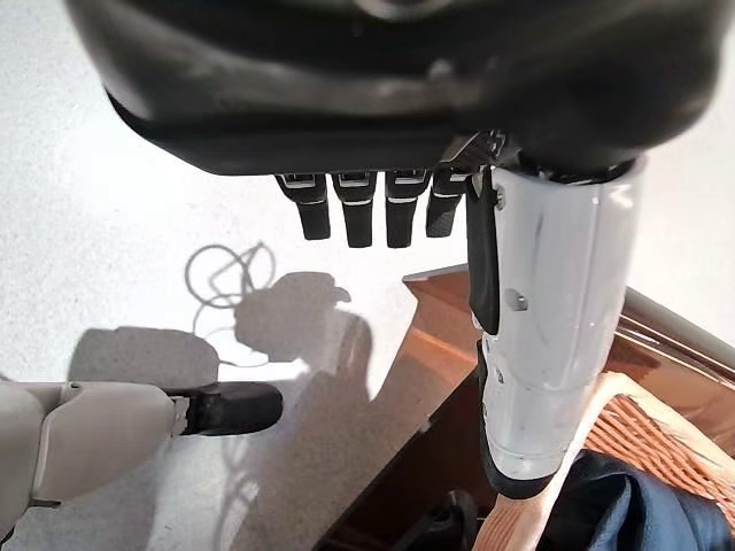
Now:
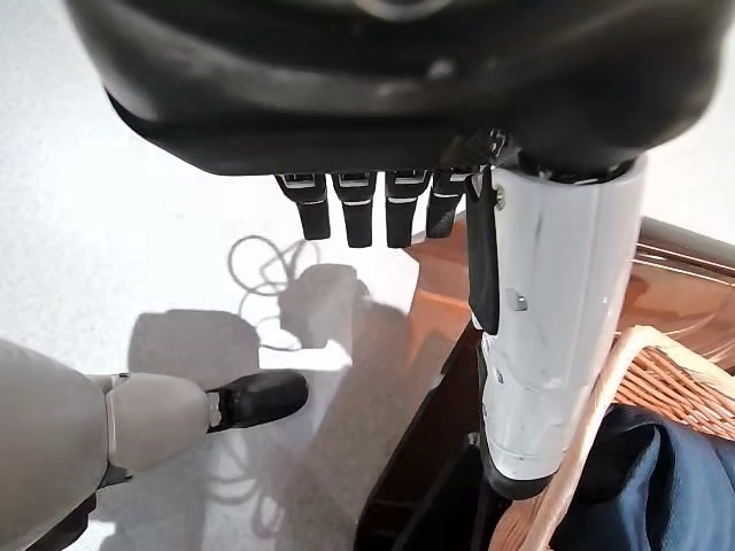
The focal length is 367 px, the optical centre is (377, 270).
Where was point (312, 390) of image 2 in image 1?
[285, 409]
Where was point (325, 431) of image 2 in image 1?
[290, 455]
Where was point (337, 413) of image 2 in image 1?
[306, 439]
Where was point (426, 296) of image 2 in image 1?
[422, 337]
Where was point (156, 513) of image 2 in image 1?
[92, 514]
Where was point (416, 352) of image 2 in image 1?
[398, 389]
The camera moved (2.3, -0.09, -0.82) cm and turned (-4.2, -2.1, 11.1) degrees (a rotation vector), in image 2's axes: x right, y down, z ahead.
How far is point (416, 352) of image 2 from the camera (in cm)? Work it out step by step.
Match in image 1: (398, 389)
Lens distortion: small
Without the rotation = (398, 389) rotated by (4.2, 2.1, -11.1) degrees = (431, 353)
Shift in x = 431 - 416 = 15 px
Pixels from centre = 431 - 377 = 54 px
Depth = (focal length * move right - pixels from centre * move ahead) / shift = (367 * 2.3 - 54 * (-0.82)) / 15 = (844.1 - (-44.28)) / 15 = 888.38 / 15 = 59.2 cm
